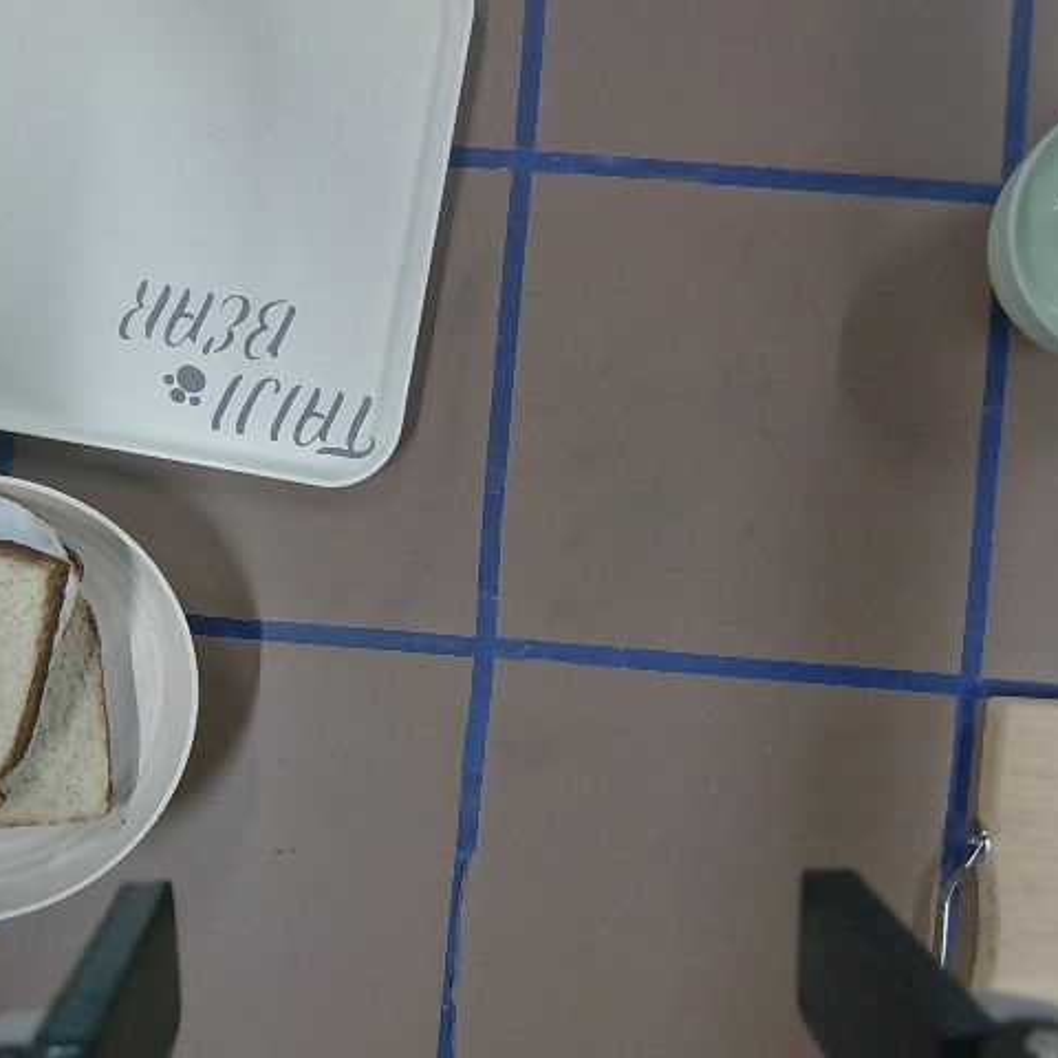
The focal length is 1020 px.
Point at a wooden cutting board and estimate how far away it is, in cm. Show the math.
Pixel: (1045, 748)
Endpoints: (1039, 702), (1039, 999)
Size in the image = 999 − 702 = 297 px
Physical size ≈ 14.2 cm
Distance from the camera = focal length × physical size / size in the image = 1020 × 14.2 / 297 = 48.8 cm
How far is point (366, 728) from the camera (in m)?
0.507
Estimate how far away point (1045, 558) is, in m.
0.497
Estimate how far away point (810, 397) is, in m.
0.498
